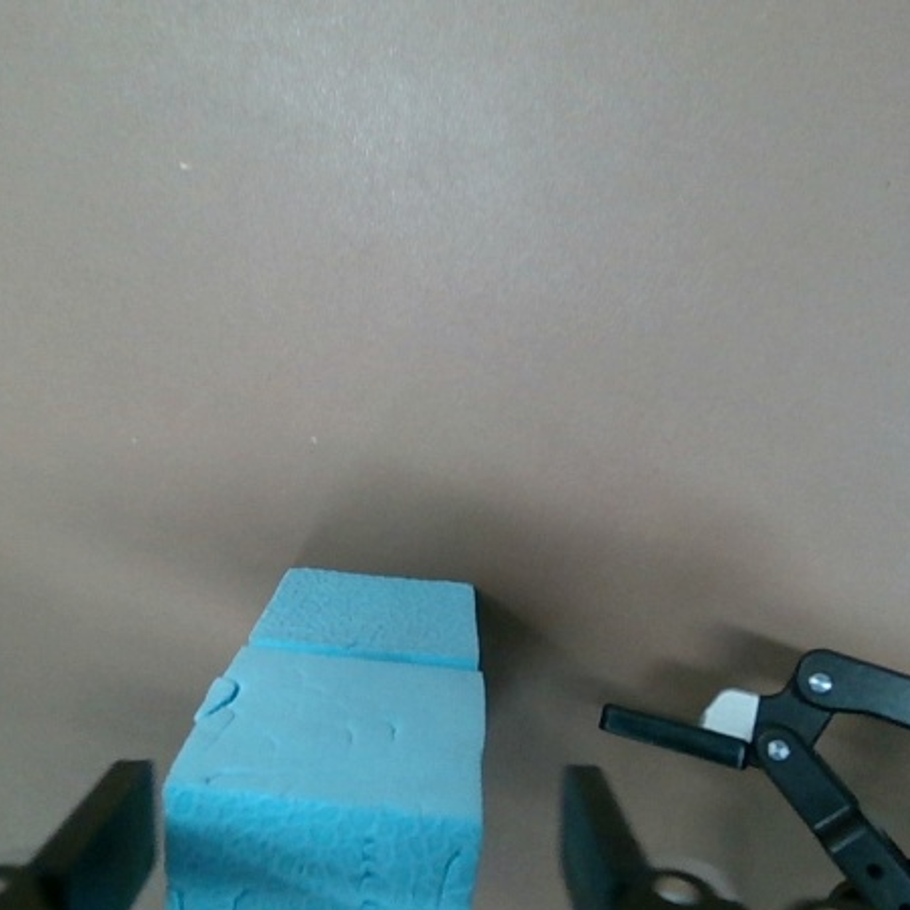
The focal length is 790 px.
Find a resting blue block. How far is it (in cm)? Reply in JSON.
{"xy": [324, 611], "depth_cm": 21.6}
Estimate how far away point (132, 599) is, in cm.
25.3
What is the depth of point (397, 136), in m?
0.222
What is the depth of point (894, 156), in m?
0.220
